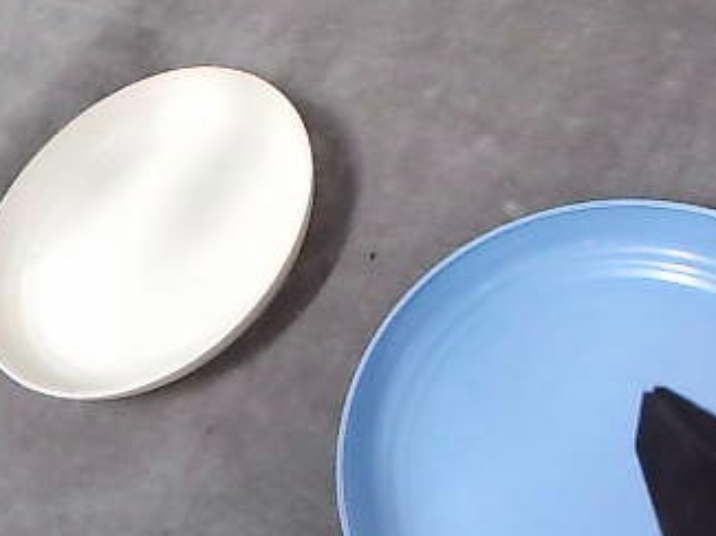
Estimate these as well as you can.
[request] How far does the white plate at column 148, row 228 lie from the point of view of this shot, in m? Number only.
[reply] 0.520
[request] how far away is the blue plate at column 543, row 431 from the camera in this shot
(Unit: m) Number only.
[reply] 0.390
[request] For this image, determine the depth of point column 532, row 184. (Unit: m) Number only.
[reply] 0.452
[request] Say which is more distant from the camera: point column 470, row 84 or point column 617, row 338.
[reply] point column 470, row 84
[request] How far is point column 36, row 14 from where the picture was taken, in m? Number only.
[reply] 0.677
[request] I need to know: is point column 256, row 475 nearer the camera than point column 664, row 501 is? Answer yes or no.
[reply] No
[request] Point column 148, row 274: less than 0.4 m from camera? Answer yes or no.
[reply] No
